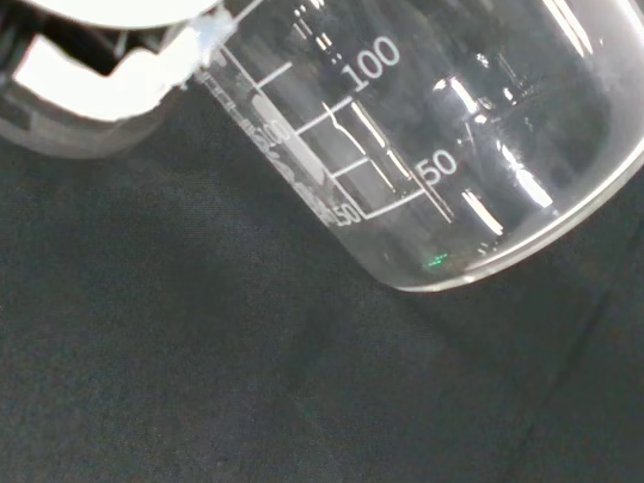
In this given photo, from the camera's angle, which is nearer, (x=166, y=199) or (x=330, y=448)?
(x=166, y=199)

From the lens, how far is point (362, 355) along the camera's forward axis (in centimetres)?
30.1

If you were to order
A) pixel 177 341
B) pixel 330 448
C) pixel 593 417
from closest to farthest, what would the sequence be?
1. pixel 177 341
2. pixel 330 448
3. pixel 593 417

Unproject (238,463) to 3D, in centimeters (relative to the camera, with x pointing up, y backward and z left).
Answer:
(-8.6, -28.2, 3.2)

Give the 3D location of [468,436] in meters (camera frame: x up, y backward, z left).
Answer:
(-0.087, -0.326, -0.065)

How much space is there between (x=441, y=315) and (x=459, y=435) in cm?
5.6

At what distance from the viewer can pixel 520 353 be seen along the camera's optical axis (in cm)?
33.5

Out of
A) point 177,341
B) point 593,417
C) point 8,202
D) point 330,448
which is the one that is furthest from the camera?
point 593,417

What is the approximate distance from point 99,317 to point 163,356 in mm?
27

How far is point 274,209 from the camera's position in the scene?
0.280 meters

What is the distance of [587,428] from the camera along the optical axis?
0.355 m

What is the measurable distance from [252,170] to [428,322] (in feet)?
0.335

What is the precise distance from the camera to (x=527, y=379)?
33.8cm

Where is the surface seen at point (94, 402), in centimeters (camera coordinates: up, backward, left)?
(-5.7, -25.8, 8.0)

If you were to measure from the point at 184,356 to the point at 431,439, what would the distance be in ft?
0.387

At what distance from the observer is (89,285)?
0.254 meters

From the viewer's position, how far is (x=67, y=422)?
25.5cm

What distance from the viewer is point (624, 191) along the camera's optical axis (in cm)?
35.2

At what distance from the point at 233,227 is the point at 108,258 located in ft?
0.153

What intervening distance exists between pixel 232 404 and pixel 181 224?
7.2 cm

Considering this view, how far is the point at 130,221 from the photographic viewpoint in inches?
10.16

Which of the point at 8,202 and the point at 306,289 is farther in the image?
the point at 306,289

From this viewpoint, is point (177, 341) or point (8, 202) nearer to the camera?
point (8, 202)
